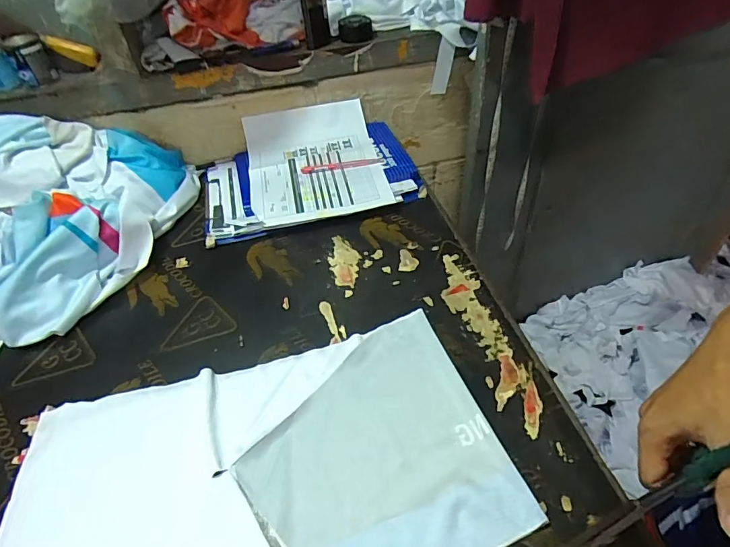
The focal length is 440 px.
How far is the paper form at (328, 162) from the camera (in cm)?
73.7
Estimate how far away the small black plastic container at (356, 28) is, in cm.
74.1
